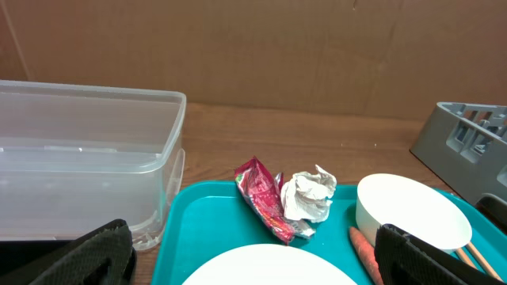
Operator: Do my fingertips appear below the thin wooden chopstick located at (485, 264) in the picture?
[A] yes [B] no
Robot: [B]
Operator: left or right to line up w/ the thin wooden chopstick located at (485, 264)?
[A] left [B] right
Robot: [B]
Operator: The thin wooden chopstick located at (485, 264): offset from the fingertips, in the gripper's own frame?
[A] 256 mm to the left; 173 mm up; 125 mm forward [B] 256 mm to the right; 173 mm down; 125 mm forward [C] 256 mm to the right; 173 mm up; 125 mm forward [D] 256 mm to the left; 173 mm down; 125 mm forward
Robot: [B]
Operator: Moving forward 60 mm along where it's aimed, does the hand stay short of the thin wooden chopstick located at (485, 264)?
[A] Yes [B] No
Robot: [A]
